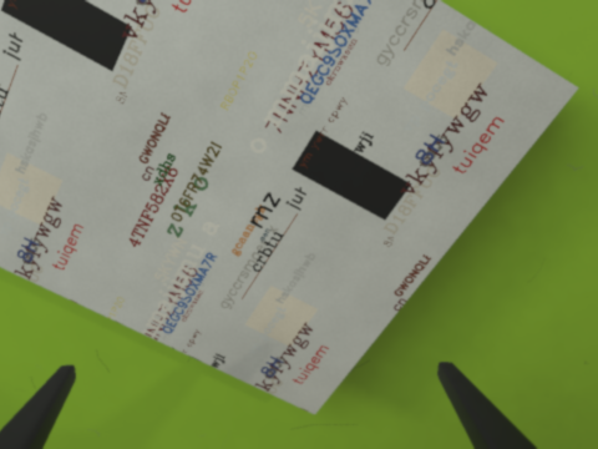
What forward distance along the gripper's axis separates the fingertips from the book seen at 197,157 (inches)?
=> 2.6
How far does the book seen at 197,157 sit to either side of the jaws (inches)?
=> left 0.7
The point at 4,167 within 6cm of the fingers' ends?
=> No
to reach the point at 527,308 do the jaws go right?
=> Yes
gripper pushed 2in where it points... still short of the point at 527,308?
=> Yes
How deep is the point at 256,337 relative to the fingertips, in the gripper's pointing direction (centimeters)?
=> 7.3
